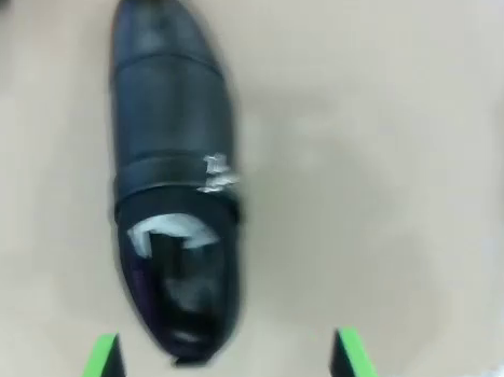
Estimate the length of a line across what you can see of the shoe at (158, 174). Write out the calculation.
Real span ≈ 7.1 cm
Endpoints: (115, 176), (233, 172)
Span in the image = sqrt((233 - 115)^2 + (176 - 172)^2) = 118 px
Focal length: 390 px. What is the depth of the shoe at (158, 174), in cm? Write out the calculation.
Distance = focal length * real span / span in the image = 390 * 7.1 / 118 = 23.5 cm
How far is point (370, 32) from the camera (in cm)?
27.0
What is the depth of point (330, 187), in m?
0.30
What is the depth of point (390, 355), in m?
0.34
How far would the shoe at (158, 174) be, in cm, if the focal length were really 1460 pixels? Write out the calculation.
Distance = focal length * real span / span in the image = 1460 * 7.1 / 118 = 87.8 cm
